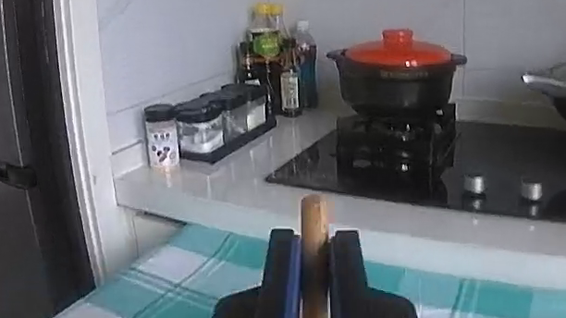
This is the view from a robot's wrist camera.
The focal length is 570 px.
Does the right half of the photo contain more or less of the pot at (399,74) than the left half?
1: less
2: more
2
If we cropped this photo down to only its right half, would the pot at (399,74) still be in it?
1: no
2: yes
2
